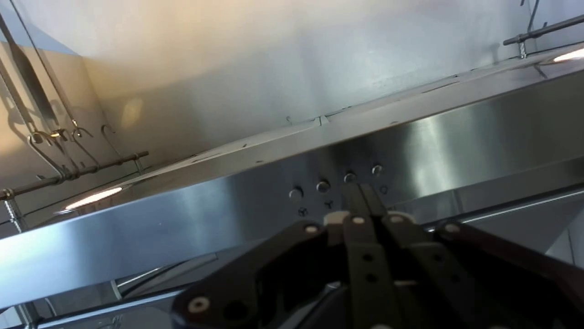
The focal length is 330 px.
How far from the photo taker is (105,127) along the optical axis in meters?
0.60

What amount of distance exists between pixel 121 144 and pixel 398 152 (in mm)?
599

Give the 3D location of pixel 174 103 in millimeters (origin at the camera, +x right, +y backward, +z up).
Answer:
(-247, -693, 129)

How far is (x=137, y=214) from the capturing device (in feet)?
0.72

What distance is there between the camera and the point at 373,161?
0.20 metres

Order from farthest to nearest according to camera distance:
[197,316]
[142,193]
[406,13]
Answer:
[406,13], [142,193], [197,316]

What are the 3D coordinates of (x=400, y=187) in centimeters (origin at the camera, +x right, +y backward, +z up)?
(6.5, -20.4, -1.3)

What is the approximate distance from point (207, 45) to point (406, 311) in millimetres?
682

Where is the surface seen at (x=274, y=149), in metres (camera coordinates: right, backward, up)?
(-0.015, -0.260, 0.012)

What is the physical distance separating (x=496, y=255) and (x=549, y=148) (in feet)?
0.43

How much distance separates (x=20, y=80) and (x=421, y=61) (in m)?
0.65

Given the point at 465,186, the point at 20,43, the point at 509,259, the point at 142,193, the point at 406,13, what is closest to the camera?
the point at 509,259

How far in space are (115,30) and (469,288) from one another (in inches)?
30.55

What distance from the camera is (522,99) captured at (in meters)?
0.19

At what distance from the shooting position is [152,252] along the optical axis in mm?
224

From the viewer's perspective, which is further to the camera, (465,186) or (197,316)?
(465,186)

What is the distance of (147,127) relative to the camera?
0.70 m

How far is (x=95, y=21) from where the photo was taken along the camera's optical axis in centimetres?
67.2

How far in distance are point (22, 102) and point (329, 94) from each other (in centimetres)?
49.3

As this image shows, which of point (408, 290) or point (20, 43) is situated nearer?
point (408, 290)

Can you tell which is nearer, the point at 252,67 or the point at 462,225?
the point at 462,225

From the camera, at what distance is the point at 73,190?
1.578ft

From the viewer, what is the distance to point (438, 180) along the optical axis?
0.20 metres
